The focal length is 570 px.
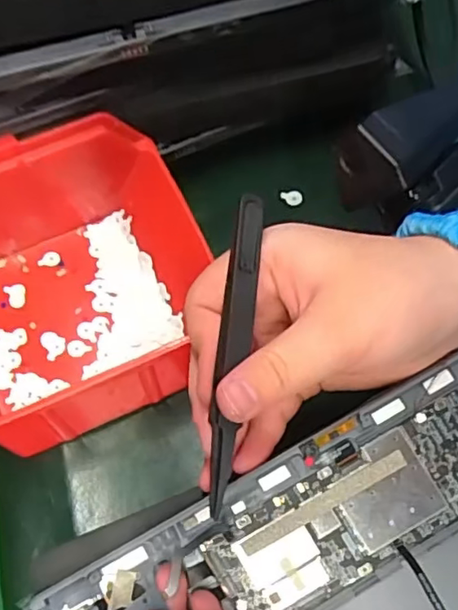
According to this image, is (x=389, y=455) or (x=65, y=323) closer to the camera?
(x=389, y=455)

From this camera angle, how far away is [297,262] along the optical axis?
21.4cm

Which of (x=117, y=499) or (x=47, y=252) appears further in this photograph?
(x=47, y=252)

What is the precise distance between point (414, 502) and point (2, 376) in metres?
0.21

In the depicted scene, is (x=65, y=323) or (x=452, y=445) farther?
(x=65, y=323)

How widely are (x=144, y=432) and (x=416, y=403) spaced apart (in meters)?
0.14

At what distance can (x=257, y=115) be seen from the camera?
1.087ft

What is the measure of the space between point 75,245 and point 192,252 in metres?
0.07

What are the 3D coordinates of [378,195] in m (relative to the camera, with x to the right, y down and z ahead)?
(0.061, -0.040, 0.251)

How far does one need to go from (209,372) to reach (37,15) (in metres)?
0.17

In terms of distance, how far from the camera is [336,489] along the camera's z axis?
217 mm

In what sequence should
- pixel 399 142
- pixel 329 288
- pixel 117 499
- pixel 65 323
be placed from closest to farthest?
pixel 329 288, pixel 399 142, pixel 117 499, pixel 65 323

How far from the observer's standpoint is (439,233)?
226 millimetres

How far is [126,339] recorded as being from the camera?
1.011 feet

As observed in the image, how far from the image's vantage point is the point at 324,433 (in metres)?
0.22

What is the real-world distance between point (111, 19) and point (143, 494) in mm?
210

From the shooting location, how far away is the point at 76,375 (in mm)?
301

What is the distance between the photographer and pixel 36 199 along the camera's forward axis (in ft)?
1.12

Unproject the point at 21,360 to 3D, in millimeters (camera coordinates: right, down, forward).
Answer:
(-108, 32, 305)

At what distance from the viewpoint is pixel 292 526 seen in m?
0.21

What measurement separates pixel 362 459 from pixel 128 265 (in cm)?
17.1

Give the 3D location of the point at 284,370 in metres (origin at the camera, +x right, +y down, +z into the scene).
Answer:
(0.019, 0.024, 0.193)

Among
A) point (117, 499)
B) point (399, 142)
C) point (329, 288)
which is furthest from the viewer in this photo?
point (117, 499)
